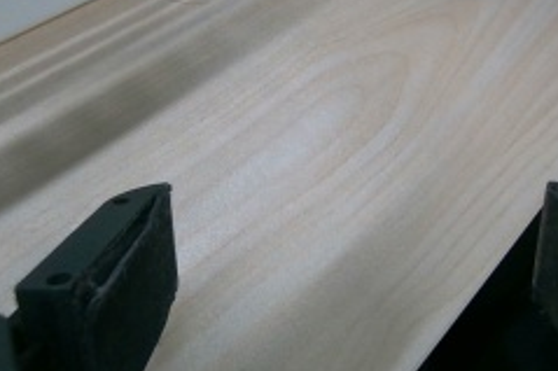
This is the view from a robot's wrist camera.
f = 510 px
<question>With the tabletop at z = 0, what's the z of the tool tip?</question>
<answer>The drop is 0.019 m.</answer>
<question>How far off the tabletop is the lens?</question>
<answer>It's 0.118 m up.</answer>
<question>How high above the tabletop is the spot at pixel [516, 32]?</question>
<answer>Its height is 0.000 m.</answer>
